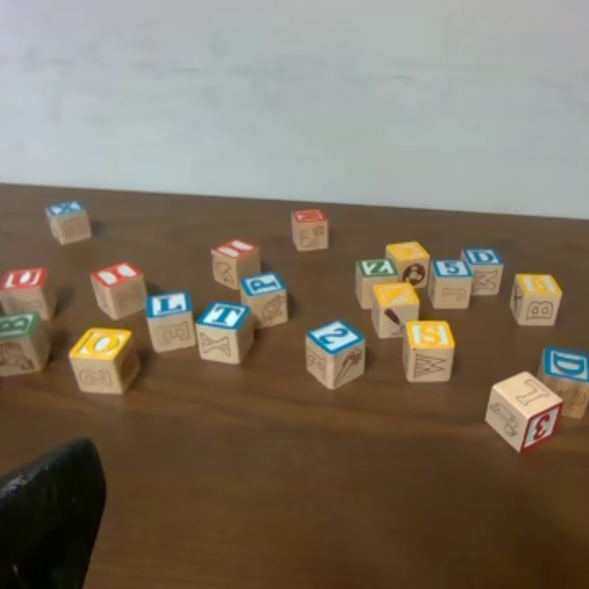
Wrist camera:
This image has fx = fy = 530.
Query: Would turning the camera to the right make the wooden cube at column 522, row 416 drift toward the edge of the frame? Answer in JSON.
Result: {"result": "no"}
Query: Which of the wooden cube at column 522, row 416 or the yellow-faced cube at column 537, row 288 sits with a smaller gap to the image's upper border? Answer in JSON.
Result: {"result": "the yellow-faced cube"}
